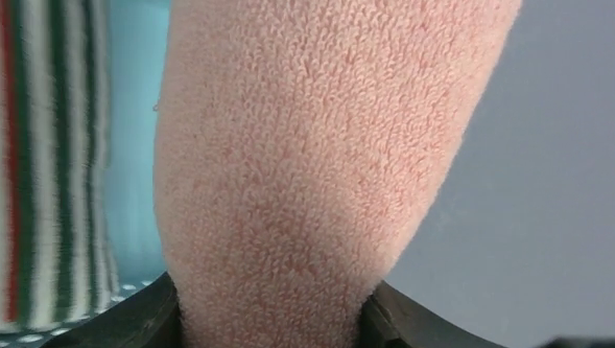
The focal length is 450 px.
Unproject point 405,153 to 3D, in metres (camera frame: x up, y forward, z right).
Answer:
(0.004, 0.087, 0.018)

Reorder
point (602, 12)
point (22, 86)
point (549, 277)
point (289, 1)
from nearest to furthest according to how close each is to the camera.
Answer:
point (289, 1) → point (22, 86) → point (602, 12) → point (549, 277)

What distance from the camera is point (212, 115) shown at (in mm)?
85

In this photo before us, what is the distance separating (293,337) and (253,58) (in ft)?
0.181

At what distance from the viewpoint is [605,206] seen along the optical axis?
0.265 m

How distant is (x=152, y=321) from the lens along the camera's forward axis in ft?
0.265

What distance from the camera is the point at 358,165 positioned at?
8.6 centimetres

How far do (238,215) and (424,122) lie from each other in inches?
1.54

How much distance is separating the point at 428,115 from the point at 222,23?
0.041 metres

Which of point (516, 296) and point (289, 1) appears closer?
point (289, 1)

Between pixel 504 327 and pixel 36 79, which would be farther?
pixel 504 327

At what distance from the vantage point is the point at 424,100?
0.282ft

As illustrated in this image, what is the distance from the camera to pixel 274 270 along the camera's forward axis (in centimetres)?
8.8

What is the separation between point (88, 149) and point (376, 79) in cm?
17.0

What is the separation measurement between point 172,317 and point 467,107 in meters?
0.072

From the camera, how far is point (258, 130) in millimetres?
84

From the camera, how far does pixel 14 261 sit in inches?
7.14

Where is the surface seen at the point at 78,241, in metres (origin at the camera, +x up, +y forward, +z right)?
(-0.032, 0.204, -0.108)

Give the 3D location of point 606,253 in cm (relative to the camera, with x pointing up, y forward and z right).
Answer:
(-4.6, 26.8, 17.0)

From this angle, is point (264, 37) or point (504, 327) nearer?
point (264, 37)

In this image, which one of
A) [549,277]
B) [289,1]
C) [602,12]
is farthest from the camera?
[549,277]

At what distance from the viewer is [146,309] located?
0.086 meters

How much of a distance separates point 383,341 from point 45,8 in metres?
0.192
